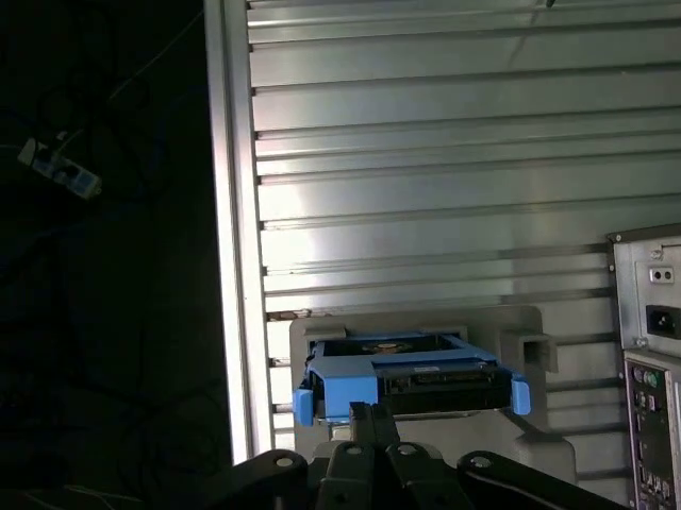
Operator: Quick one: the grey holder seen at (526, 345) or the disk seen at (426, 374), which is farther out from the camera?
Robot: grey holder
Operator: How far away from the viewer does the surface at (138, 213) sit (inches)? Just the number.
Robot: 46.3
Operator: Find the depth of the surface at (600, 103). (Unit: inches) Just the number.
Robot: 14.7
